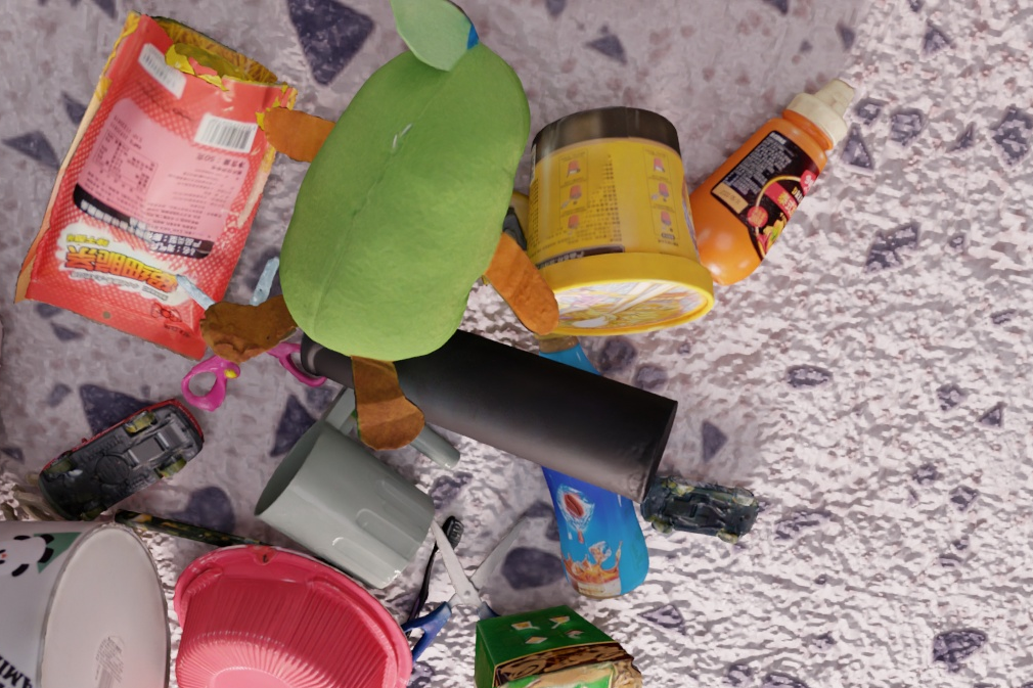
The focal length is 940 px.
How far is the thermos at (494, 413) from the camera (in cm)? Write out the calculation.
Edges: (301, 340), (661, 459)
Physical size across the view ≈ 24.4 cm
Size in pixels = sqrt((661 - 301)^2 + (459 - 340)^2) = 379 px
Distance from the camera = focal length * physical size / size in pixels = 940 * 24.4 / 379 = 60.5 cm
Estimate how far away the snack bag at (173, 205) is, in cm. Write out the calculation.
Edges: (213, 39), (107, 325)
Physical size across the view ≈ 19.7 cm
Size in pixels = sqrt((213 - 107)^2 + (325 - 39)^2) = 305 px
Distance from the camera = focal length * physical size / size in pixels = 940 * 19.7 / 305 = 60.7 cm
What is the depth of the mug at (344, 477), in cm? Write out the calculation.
Edges: (428, 427), (347, 572)
Physical size across the view ≈ 11.9 cm
Size in pixels = sqrt((428 - 347)^2 + (572 - 427)^2) = 166 px
Distance from the camera = focal length * physical size / size in pixels = 940 * 11.9 / 166 = 67.4 cm
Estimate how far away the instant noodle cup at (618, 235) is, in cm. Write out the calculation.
Edges: (619, 106), (618, 335)
Physical size across the view ≈ 14.2 cm
Size in pixels = sqrt((619 - 618)^2 + (335 - 106)^2) = 229 px
Distance from the camera = focal length * physical size / size in pixels = 940 * 14.2 / 229 = 58.3 cm
